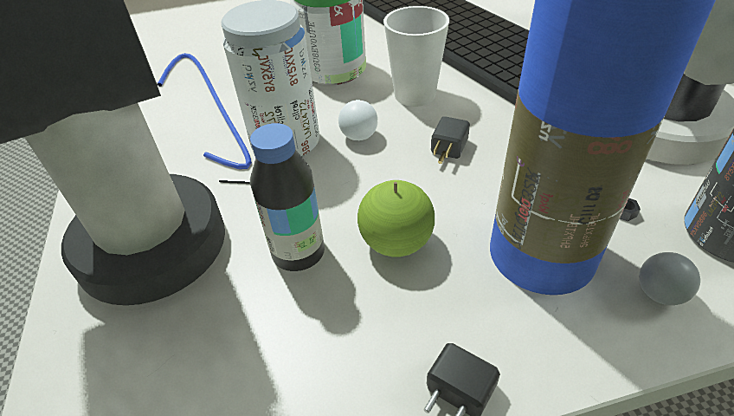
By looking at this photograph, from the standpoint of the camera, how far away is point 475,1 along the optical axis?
784mm

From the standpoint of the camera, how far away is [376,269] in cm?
42.4

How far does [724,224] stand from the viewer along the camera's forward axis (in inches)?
15.45

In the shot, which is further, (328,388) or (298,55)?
(298,55)

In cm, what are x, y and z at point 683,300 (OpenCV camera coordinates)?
(23.0, 6.7, 36.4)

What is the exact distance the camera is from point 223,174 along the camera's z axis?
522 millimetres

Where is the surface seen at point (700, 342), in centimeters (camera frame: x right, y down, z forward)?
(24.1, 9.7, 36.2)

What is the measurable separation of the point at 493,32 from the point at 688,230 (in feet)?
1.219

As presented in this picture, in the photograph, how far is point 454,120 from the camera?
0.524m

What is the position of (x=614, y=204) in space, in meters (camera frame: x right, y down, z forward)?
(0.164, -0.002, 0.332)

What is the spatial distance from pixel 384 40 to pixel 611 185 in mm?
471

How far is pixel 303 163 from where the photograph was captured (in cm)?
37.4

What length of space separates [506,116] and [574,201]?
0.263 metres

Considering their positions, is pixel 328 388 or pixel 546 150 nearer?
pixel 546 150

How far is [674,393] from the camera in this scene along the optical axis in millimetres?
358

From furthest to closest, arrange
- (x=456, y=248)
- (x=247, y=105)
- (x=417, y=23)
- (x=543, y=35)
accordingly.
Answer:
1. (x=417, y=23)
2. (x=247, y=105)
3. (x=456, y=248)
4. (x=543, y=35)

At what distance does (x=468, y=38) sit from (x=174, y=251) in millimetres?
471

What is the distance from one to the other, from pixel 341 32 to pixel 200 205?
10.72 inches

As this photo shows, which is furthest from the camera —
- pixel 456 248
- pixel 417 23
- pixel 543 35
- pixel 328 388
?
pixel 417 23

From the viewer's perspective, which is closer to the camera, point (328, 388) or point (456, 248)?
point (328, 388)

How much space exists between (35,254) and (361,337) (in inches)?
48.21

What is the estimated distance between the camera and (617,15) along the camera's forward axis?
240 mm

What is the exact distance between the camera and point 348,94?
616mm
